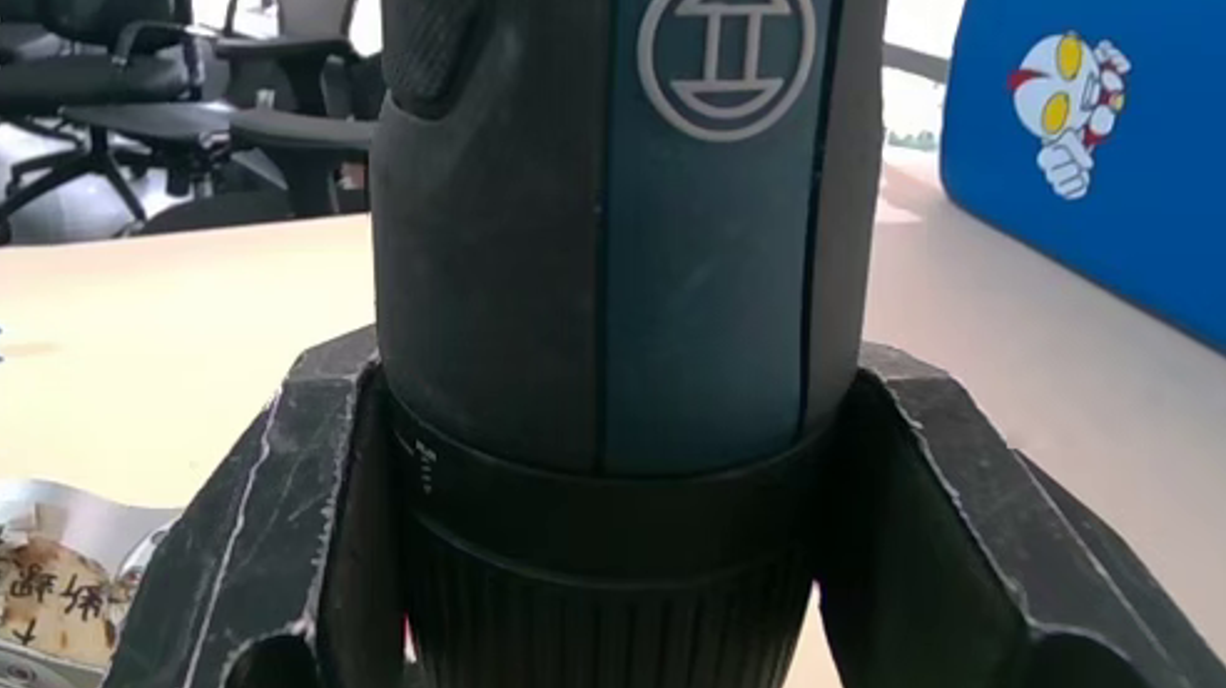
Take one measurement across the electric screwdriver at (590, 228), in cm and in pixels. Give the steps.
Actual span ≈ 3.5 cm
Endpoints: (375, 228), (868, 228)
Span in the image = 868 - 375 = 493 px
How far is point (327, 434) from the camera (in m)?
0.070
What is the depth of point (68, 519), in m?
0.224
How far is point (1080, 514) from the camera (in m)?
0.063
